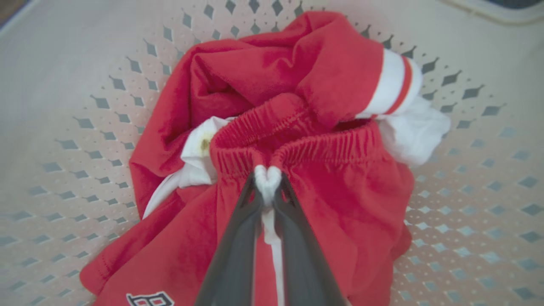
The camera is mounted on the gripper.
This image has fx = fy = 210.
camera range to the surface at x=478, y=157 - 4.2 in.
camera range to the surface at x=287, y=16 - 4.5 in.
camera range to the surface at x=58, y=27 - 2.7 in.
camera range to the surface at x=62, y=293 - 4.5 in.
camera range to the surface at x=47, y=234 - 3.8 in.
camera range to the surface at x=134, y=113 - 4.5 in.
